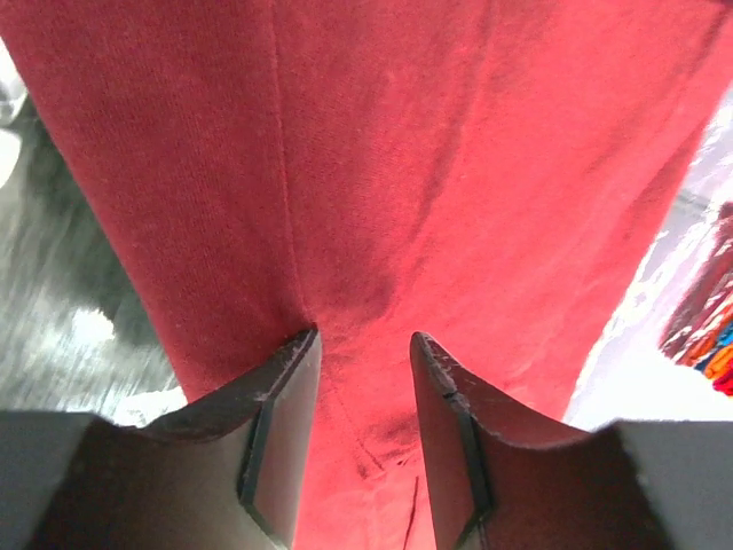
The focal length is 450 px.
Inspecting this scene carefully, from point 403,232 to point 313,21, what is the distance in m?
0.06

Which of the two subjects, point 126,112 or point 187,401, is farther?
point 187,401

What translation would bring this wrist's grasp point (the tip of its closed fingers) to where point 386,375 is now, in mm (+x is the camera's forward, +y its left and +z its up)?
(23, -9, -18)

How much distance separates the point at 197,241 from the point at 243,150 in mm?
25

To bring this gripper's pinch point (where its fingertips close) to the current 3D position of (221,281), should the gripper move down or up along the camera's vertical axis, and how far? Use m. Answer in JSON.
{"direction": "up", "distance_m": 0.019}

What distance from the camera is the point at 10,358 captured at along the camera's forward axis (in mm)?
107

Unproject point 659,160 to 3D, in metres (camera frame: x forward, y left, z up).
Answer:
(0.191, -0.126, 0.051)

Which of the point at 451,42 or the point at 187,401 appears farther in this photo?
the point at 187,401

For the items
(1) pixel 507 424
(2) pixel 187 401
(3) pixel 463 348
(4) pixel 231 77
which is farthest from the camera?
(3) pixel 463 348

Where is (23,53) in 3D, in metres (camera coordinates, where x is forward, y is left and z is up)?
(0.077, 0.060, 0.039)

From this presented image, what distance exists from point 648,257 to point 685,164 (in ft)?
0.29

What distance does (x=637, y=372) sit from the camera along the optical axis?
0.41m

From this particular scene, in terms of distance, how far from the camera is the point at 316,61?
9.8 cm

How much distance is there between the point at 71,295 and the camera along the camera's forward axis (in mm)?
106

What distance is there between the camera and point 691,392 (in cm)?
61.3

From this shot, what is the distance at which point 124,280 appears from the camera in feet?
0.36

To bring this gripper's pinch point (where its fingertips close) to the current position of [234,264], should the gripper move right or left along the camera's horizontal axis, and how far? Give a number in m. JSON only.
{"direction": "left", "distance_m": 0.033}

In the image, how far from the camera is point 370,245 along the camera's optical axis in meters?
0.13

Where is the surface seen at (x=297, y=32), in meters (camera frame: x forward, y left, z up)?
(0.093, 0.015, 0.052)

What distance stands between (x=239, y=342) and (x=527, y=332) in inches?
5.59

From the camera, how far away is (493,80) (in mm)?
125

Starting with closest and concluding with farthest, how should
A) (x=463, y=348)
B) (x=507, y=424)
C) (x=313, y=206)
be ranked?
(x=507, y=424), (x=313, y=206), (x=463, y=348)

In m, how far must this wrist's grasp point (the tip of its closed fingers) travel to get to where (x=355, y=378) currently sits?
0.02

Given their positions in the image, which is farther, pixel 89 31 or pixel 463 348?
pixel 463 348

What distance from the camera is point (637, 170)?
0.18 m

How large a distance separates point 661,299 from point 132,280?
358mm

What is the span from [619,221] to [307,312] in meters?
0.16
